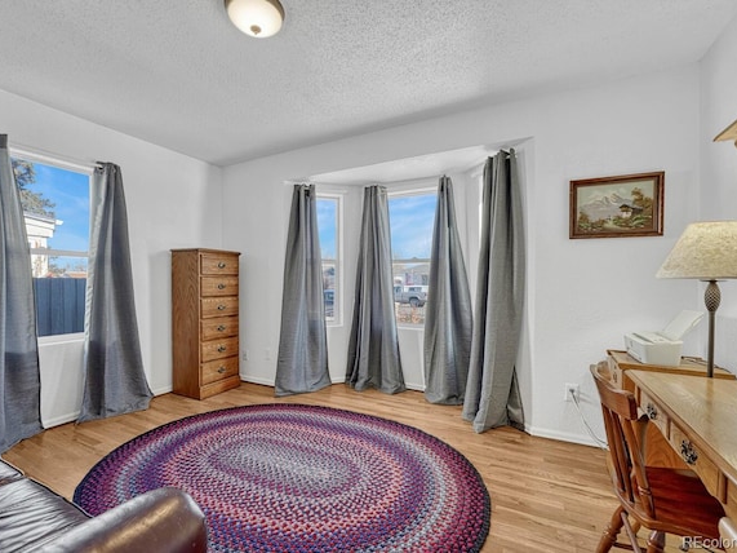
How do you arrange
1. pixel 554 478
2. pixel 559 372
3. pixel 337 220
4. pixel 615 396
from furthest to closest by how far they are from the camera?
pixel 337 220
pixel 559 372
pixel 554 478
pixel 615 396

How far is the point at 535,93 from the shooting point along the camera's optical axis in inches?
103

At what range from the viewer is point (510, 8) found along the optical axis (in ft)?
5.86

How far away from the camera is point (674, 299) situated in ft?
7.74

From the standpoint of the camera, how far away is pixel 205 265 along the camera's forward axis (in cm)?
345

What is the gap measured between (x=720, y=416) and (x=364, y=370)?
292 cm

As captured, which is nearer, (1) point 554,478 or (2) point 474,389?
(1) point 554,478

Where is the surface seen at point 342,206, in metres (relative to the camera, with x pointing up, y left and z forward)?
(0.82, 0.31, 4.04)

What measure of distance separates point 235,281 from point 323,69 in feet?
8.05

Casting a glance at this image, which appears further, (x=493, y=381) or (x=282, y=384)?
(x=282, y=384)

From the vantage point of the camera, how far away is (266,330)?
3885 millimetres

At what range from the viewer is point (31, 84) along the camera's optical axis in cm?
230

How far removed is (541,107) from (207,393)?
3876 millimetres

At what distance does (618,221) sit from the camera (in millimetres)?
2464

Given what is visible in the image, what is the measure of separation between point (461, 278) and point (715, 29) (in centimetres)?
222

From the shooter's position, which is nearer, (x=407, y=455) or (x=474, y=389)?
(x=407, y=455)

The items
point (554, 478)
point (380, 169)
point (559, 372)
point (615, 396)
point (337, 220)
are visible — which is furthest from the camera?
point (337, 220)

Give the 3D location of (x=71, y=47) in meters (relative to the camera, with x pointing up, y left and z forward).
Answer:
(1.33, 1.73, 1.94)

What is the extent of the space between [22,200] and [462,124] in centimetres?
355

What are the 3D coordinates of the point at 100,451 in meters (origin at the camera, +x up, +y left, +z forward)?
(-1.20, 1.84, 2.29)

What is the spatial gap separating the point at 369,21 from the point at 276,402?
3089 mm

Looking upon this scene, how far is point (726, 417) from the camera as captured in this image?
1.13 meters

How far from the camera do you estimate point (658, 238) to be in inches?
94.2
